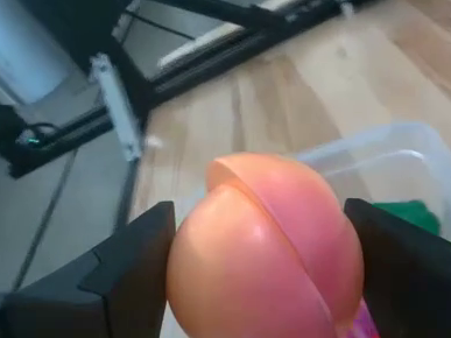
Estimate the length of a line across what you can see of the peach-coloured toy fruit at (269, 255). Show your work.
Actual size ≈ 4.3 cm
Opposite edges: (170, 255), (360, 255)
Size in the image = 360 - 170 = 190 px
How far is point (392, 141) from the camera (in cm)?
22.0
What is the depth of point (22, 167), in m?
0.626
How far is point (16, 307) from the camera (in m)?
0.040
